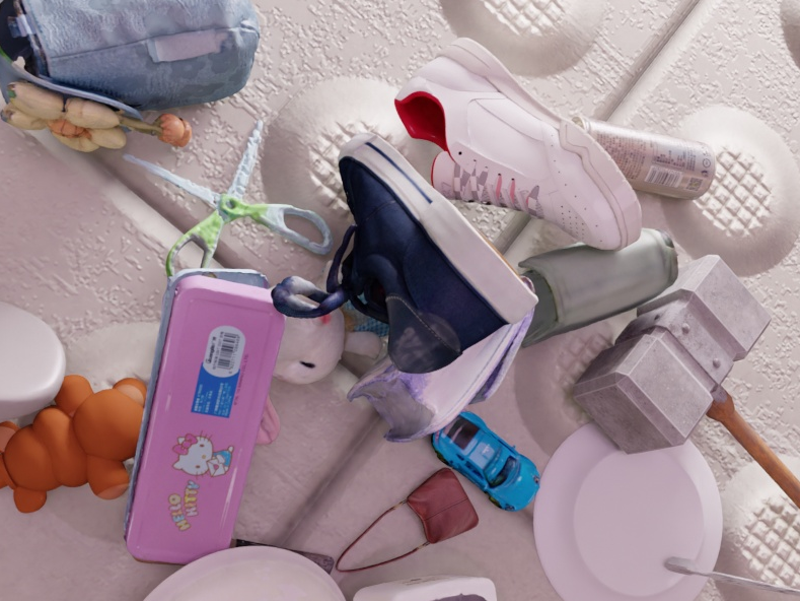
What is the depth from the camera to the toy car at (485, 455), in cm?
77.4
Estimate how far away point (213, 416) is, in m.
0.608
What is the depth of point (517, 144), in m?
0.698
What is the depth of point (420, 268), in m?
0.596
